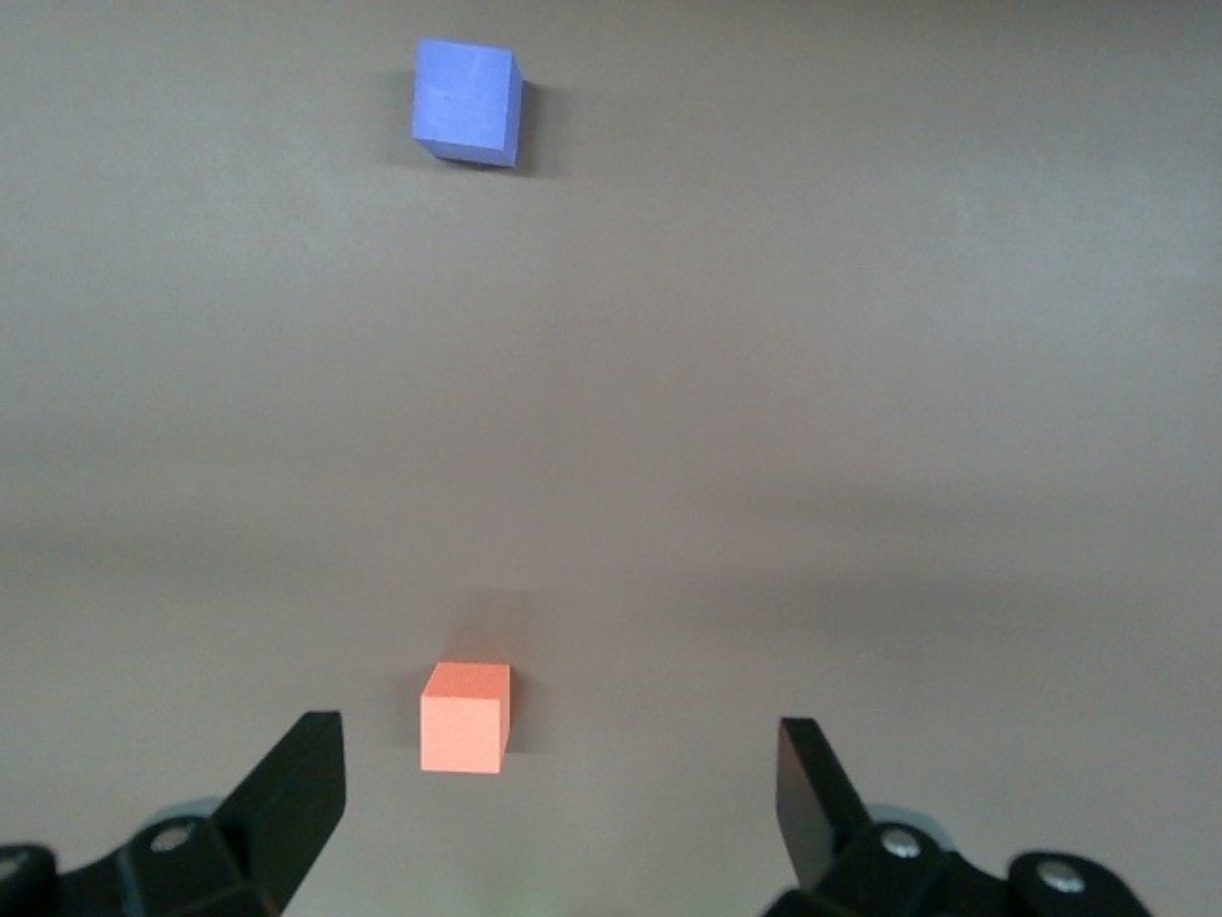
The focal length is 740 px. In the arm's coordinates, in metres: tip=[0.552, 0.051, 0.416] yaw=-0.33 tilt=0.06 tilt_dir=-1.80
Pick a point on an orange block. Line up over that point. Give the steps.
Orange block: pixel (464, 702)
Spot straight below the gripper: (593, 442)
Error right in the image ≈ -0.099 m
Error up in the image ≈ -0.189 m
Image right, in the arm's axes = (cos(yaw), sin(yaw)) = (cos(-0.33), sin(-0.33)) = (0.946, -0.324)
Image up, in the arm's axes = (-sin(yaw), cos(yaw)) = (0.324, 0.946)
Move = error right · image right + error up · image up = -0.099 · (0.946, -0.324) + (-0.189) · (0.324, 0.946) = (-0.155, -0.147) m
New position = tip + move = (0.552, 0.051) + (-0.155, -0.147) = (0.397, -0.096) m
Length of the move = √((-0.155)² + (-0.147)²) = 0.214 m
Lined up to begin with (within 0.02 m)? 0.214 ≥ 0.02, so no
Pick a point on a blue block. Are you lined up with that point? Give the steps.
Blue block: pixel (468, 85)
Spot straight below the gripper: (593, 442)
Error right in the image ≈ -0.074 m
Error up in the image ≈ 0.240 m
Image right, in the arm's axes = (cos(yaw), sin(yaw)) = (cos(-0.33), sin(-0.33)) = (0.946, -0.324)
Image up, in the arm's axes = (-sin(yaw), cos(yaw)) = (0.324, 0.946)
Move = error right · image right + error up · image up = -0.074 · (0.946, -0.324) + 0.240 · (0.324, 0.946) = (0.008, 0.251) m
New position = tip + move = (0.552, 0.051) + (0.008, 0.251) = (0.560, 0.302) m
Length of the move = √(0.008² + 0.251²) = 0.251 m
Lined up (within 0.02 m)? 0.251 ≥ 0.02, so no
